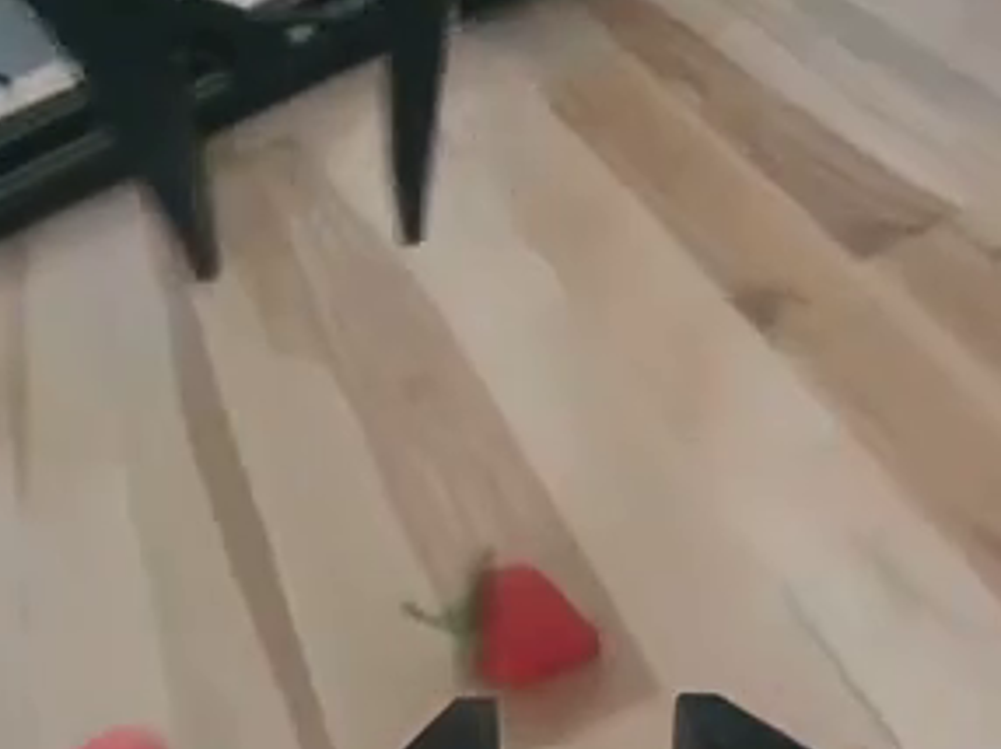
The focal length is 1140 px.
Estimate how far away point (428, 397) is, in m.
0.407
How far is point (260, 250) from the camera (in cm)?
49.9
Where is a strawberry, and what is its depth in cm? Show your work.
Pixel: (526, 638)
Edges: (470, 663), (552, 581)
Size in pixels = √((552 - 470)² + (663 - 581)²) = 116 px
True size ≈ 3.1 cm
Distance from the camera = focal length × true size / size in pixels = 1140 × 3.1 / 116 = 30.5 cm
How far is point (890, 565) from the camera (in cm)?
31.0
